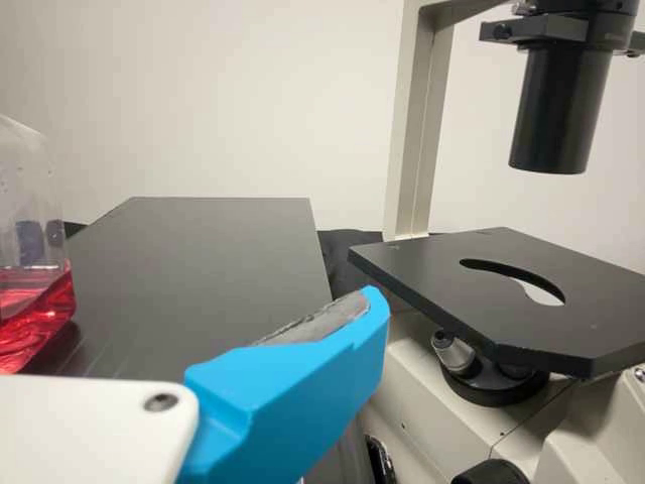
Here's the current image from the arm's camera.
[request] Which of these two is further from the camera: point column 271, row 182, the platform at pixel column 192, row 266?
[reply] The more distant is point column 271, row 182.
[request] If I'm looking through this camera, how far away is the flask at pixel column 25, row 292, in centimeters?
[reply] It's roughly 24cm from the lens.
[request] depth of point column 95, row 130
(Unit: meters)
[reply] Around 0.93m.
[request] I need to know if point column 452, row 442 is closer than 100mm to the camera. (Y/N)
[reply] N
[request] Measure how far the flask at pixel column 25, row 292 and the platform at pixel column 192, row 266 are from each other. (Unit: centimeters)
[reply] Roughly 15cm.
